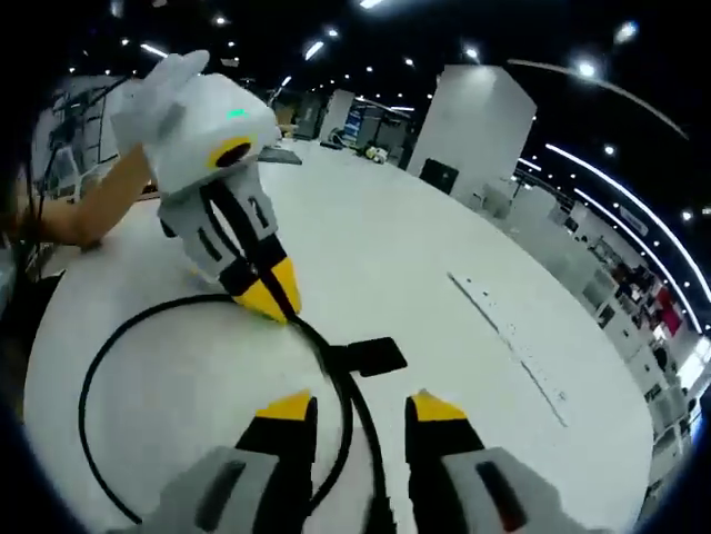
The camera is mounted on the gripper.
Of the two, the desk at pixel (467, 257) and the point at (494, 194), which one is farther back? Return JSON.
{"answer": "point at (494, 194)"}
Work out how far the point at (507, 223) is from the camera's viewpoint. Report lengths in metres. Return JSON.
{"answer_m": 1.963}
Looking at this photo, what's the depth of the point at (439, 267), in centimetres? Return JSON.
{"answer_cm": 36.4}
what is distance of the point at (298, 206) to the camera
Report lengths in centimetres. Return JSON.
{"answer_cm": 40.7}
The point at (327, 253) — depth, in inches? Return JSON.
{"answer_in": 11.9}
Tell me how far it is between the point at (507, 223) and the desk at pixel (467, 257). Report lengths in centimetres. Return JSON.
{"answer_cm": 206.1}
